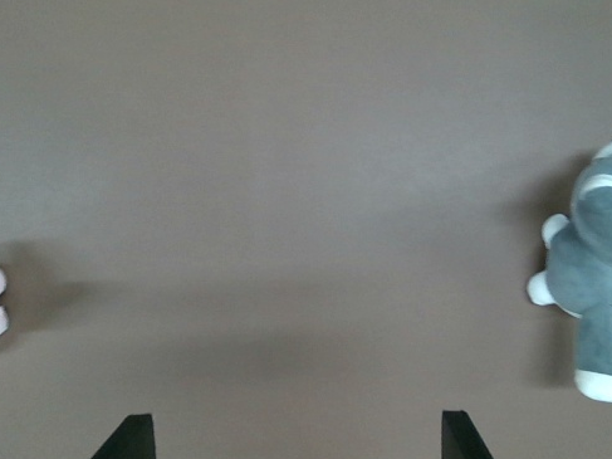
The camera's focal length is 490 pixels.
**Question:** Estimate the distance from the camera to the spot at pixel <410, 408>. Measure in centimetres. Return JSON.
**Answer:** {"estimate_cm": 60.9}

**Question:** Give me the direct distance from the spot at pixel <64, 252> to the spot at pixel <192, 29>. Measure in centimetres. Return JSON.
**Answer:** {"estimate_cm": 32.8}

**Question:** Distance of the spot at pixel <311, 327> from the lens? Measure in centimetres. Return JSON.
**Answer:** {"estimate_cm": 61.8}

